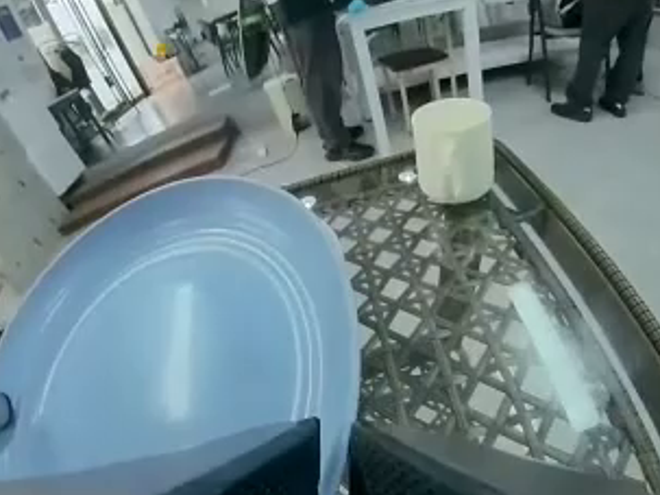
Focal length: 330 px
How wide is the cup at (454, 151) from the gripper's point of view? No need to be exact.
About 79 millimetres
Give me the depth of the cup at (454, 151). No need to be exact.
About 293 millimetres
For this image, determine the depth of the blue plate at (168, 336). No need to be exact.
About 176 millimetres
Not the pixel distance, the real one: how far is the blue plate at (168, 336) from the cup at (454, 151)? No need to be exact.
About 281 millimetres
